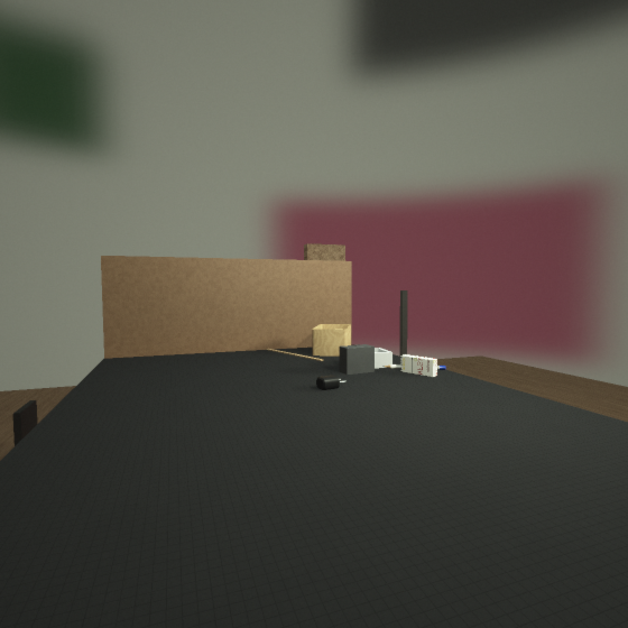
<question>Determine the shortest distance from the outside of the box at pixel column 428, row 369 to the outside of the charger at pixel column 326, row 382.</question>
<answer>Approx. 7.9 inches</answer>
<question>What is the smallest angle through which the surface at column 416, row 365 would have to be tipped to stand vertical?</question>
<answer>Approx. 0°</answer>
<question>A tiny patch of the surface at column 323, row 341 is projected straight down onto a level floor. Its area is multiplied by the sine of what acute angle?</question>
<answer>Approx. 0°</answer>
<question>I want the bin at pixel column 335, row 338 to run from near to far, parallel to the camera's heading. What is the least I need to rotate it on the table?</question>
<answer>Approx. 9°</answer>
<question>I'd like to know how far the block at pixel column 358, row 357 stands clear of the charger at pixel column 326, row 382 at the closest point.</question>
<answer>Approx. 4.0 inches</answer>
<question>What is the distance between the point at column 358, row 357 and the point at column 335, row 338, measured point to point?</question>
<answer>Approx. 9.7 inches</answer>
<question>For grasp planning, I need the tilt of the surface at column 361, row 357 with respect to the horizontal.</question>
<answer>Approx. 90°</answer>
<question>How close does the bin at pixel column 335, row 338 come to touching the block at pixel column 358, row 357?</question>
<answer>Approx. 7.5 inches</answer>
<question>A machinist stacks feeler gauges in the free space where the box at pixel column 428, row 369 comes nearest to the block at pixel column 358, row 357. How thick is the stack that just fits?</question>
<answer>Approx. 2.4 inches</answer>
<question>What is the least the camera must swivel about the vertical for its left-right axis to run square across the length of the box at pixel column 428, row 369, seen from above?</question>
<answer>Approx. 43°</answer>
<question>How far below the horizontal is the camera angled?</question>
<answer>Approx. 3°</answer>
